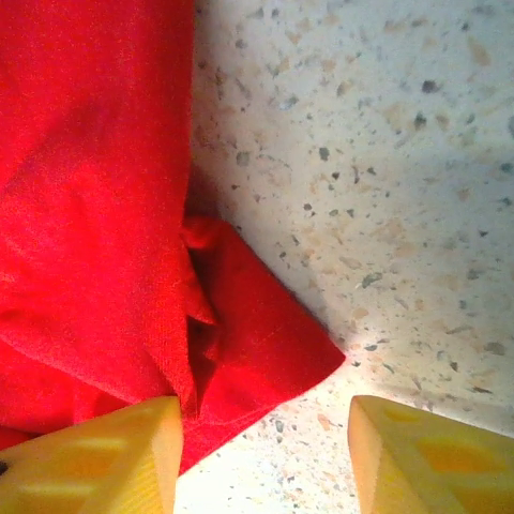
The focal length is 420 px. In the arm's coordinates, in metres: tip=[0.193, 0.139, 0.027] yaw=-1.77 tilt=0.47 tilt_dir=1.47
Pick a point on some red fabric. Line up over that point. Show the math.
Red fabric: pixel (75, 300)
Going straight down, the gripper lands at: (280, 392)
Error right in the picture ≈ -0.057 m
Error up in the picture ≈ 0.013 m
Picture right, in the arm's axes = (cos(yaw), sin(yaw)) = (cos(-1.77), sin(-1.77)) = (-0.198, -0.980)
Picture up, in the arm's axes = (-sin(yaw), cos(yaw)) = (0.980, -0.198)
Move = error right × picture right + error up × picture up = -0.057 × (-0.198, -0.980) + 0.013 × (0.980, -0.198) = (0.024, 0.053) m
Target = tip + move = (0.193, 0.139) + (0.024, 0.053) = (0.217, 0.192) m
Length of the move = √(0.024² + 0.053²) = 0.058 m
Lined up to begin with (within 0.02 m)? 0.058 ≥ 0.02, so no
